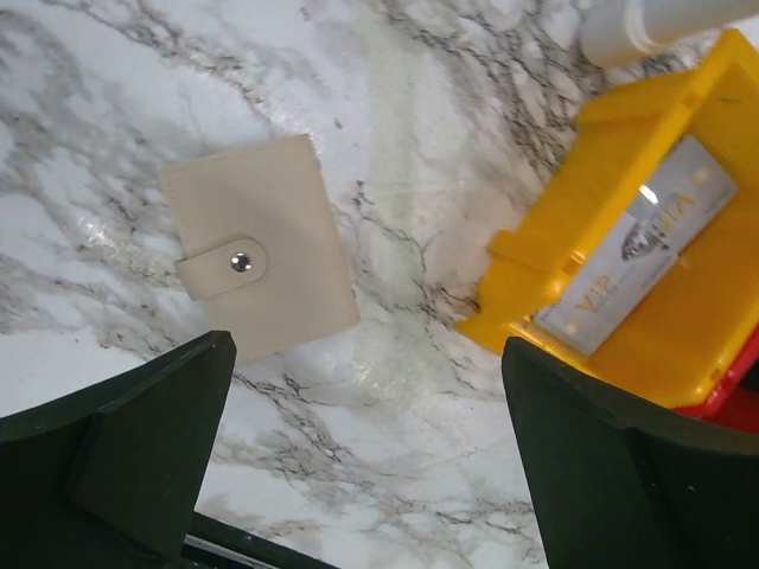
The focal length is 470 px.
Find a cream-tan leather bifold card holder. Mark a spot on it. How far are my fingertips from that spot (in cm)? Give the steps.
Where the fingertips would meet: pixel (362, 348), depth ~ 14.9 cm
Cream-tan leather bifold card holder: pixel (265, 263), depth ~ 23.5 cm
Ahead = object depth - fingertip depth = 23.5 - 14.9 = 8.6 cm
Right of the fingertips ~ -5.3 cm
Down from the fingertips ~ -3.2 cm
Straight-line distance = sqrt(ahead**2 + right**2 + down**2) = sqrt(8.6**2 + (-5.3)**2 + (-3.2)**2) = 10.6 cm
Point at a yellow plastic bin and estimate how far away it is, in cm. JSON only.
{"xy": [673, 349], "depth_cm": 26.6}
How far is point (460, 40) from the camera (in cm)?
25.0
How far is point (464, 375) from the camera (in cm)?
30.1
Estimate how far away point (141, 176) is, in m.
0.232
